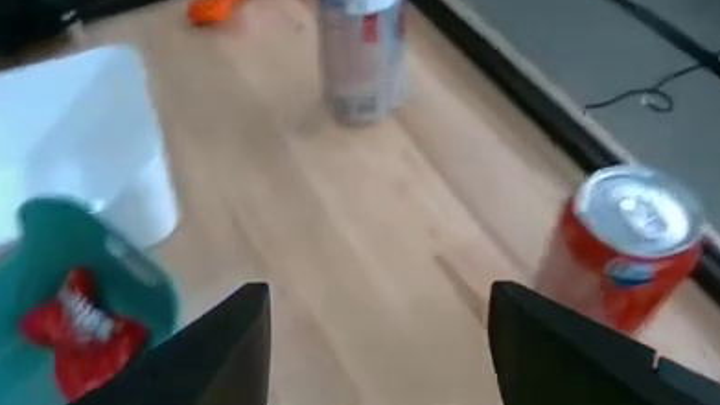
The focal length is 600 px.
Does the red can lie closer than 10 cm to the tips of the claw? Reply YES or NO.
NO
